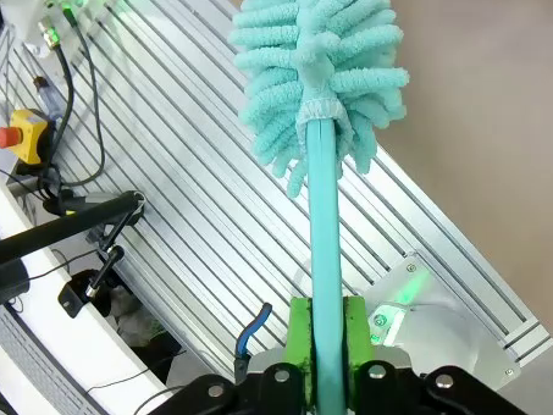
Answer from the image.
Between the point at 287,214 and the point at 401,339, the one lying at greater depth is the point at 287,214.
The scene depth at the point at 232,253 is sixty-four centimetres.
The point at 131,131 lies at roughly sixty-five centimetres from the camera.
In this image, the point at 427,59 is behind the point at 294,413 by roughly twenty-six centimetres.
